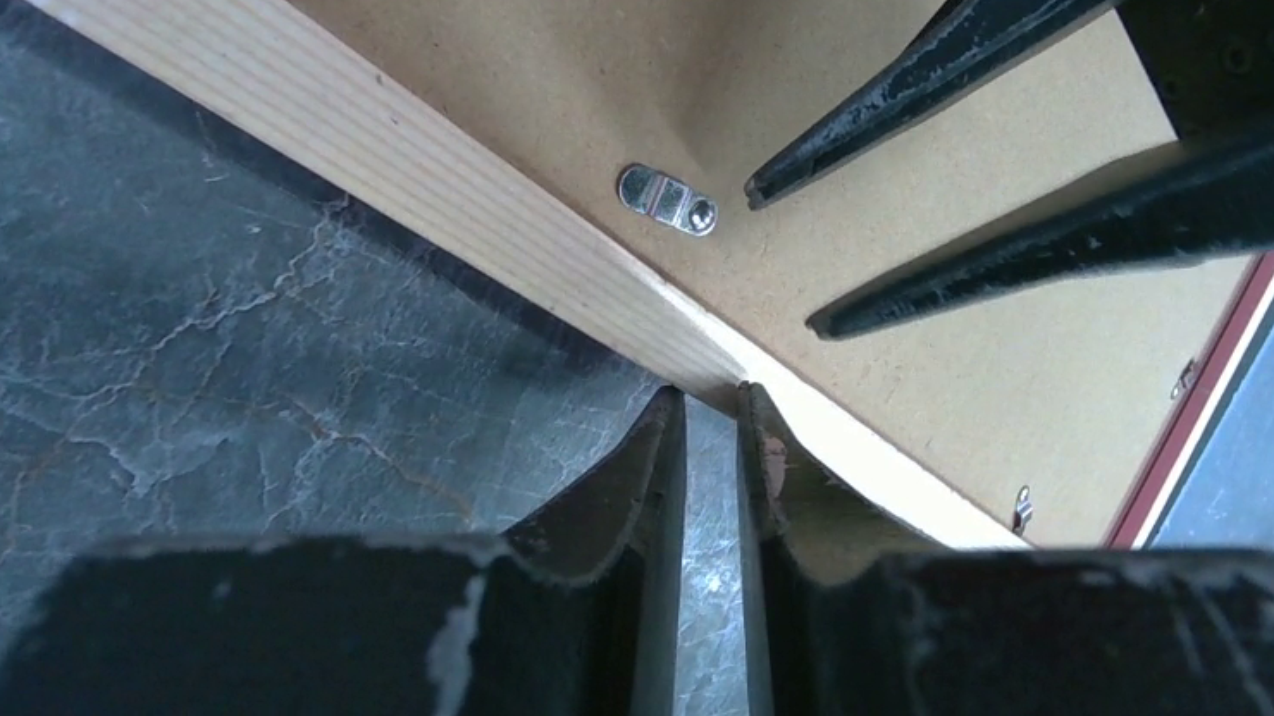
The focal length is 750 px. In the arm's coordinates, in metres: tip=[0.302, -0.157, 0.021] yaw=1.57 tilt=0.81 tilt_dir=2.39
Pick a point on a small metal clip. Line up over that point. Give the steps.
Small metal clip: pixel (658, 197)
Going straight down, the gripper lands at: (665, 373)
Error right in the image ≈ -0.009 m
Error up in the image ≈ 0.042 m
Image right, in the arm's axes = (cos(yaw), sin(yaw)) = (cos(1.57), sin(1.57)) = (0.001, 1.000)
Image up, in the arm's axes = (-sin(yaw), cos(yaw)) = (-1.000, 0.001)
Move = error right · image right + error up · image up = -0.009 · (0.001, 1.000) + 0.042 · (-1.000, 0.001) = (-0.042, -0.009) m
New position = tip + move = (0.302, -0.157) + (-0.042, -0.009) = (0.260, -0.166) m
Distance to move = √((-0.042)² + (-0.009)²) = 0.043 m
Lined up to begin with (within 0.02 m)? 0.043 ≥ 0.02, so no
